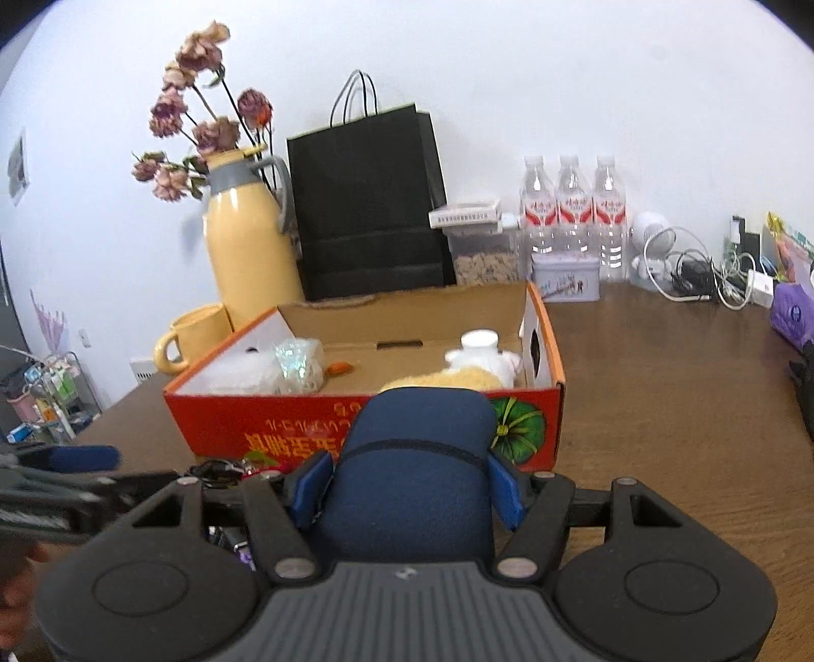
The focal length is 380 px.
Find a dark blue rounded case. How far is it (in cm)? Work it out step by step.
Location: (412, 469)
Edge pixels: (334, 472), (489, 476)
Apparent size = √((489 - 334)² + (476 - 472)²) = 155 px
True size ≈ 4.9 cm
Depth = focal length × true size / apparent size = 380 × 4.9 / 155 = 12.0 cm
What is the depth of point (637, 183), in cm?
51.7
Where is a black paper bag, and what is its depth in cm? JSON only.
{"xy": [367, 204], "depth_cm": 57.4}
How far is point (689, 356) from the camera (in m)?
0.337
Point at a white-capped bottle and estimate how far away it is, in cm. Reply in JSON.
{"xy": [481, 352], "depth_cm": 31.0}
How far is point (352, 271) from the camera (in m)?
0.633
